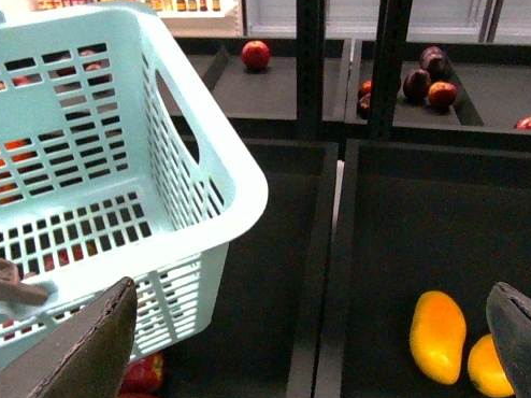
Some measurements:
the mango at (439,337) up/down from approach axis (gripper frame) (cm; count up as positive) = -30.4
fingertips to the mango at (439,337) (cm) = 43.8
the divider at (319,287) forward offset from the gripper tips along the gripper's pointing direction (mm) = 309
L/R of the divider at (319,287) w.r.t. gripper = right
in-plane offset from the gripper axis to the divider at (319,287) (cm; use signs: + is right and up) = 4.2, -27.3
